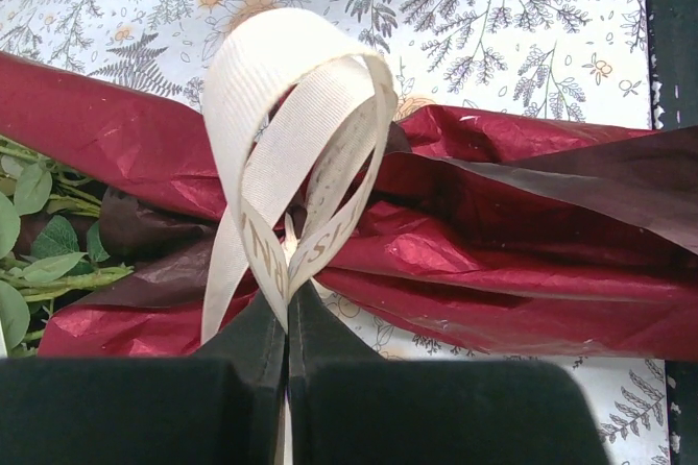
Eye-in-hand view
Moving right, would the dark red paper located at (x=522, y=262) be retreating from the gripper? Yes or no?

yes

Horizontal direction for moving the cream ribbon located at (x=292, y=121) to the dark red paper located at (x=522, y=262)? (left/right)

right

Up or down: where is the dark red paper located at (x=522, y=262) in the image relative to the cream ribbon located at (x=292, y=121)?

down

